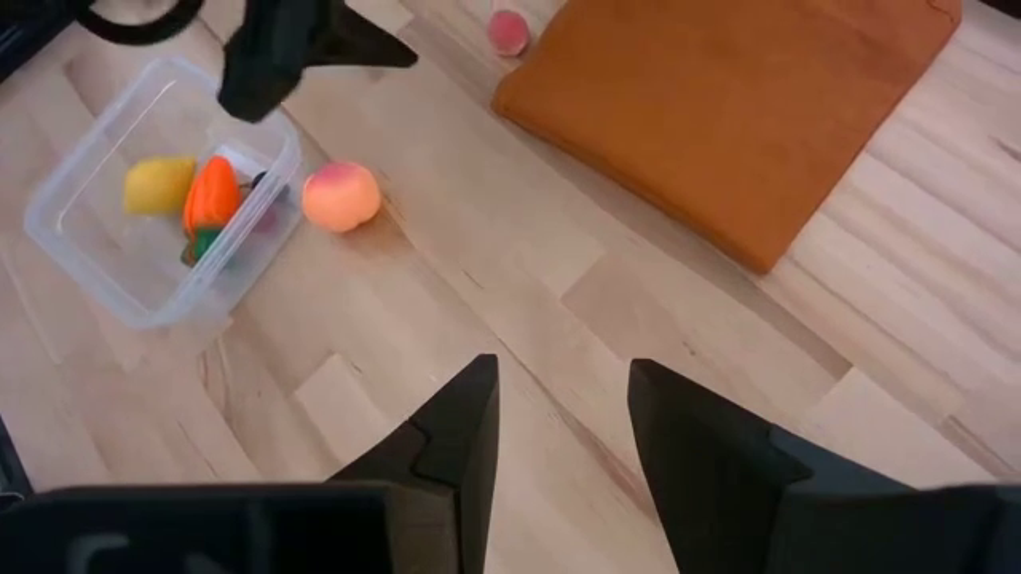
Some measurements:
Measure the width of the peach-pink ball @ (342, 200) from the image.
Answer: 2.1 inches
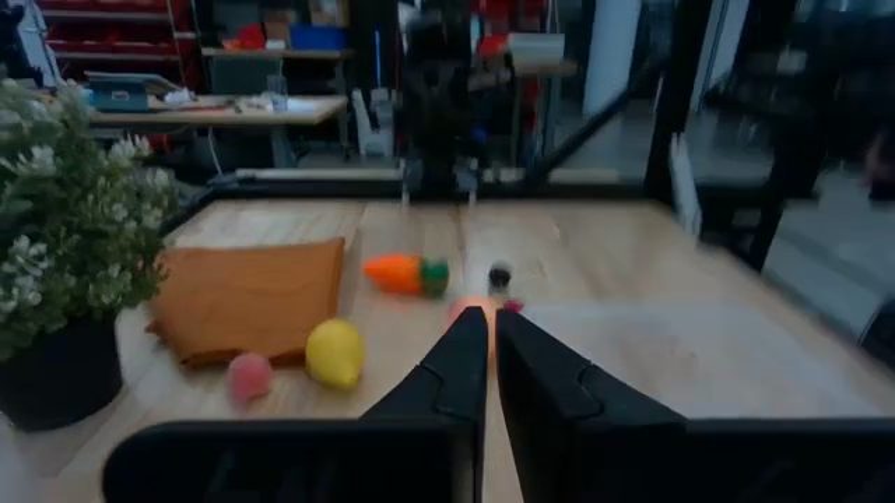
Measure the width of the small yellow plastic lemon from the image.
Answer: 1.7 inches
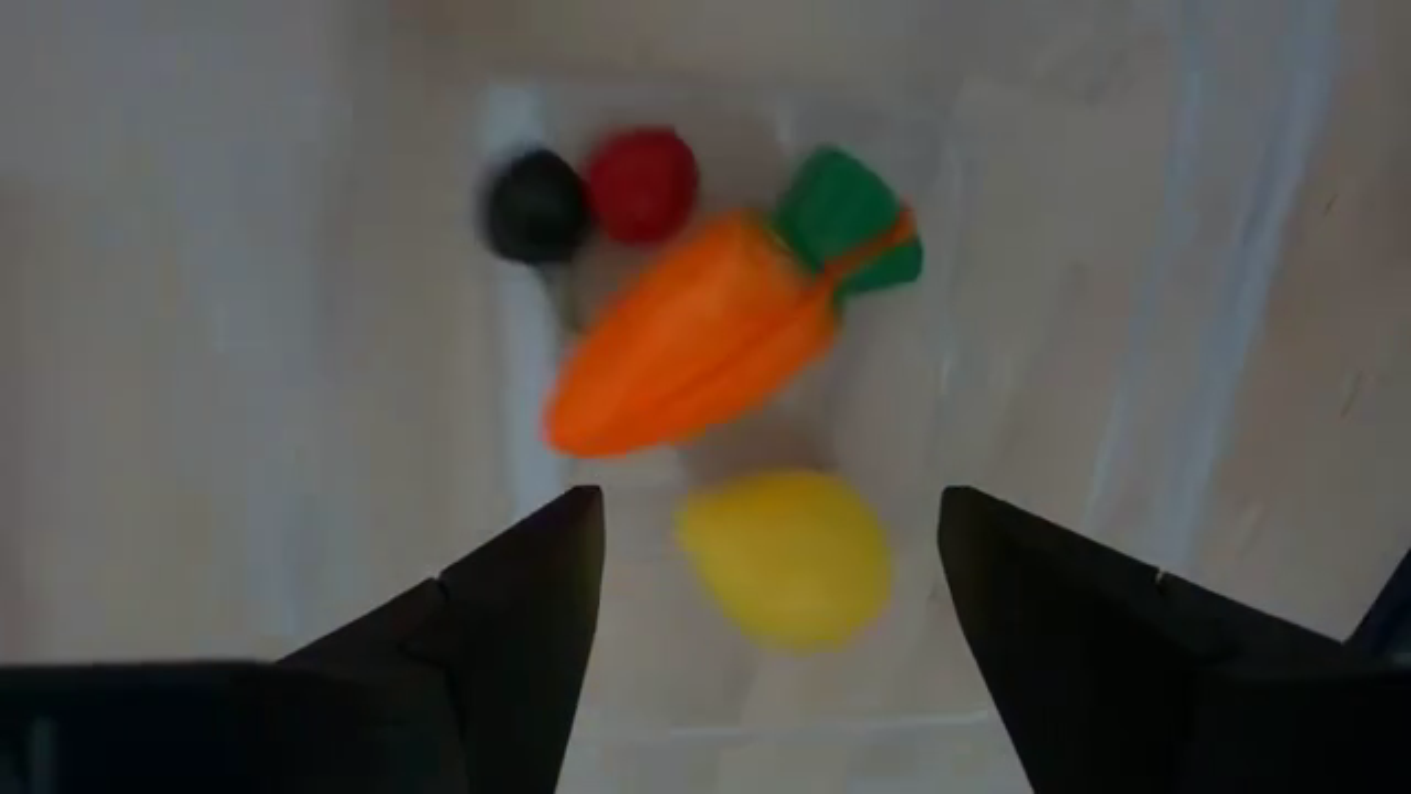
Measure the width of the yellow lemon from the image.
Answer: 1.6 inches
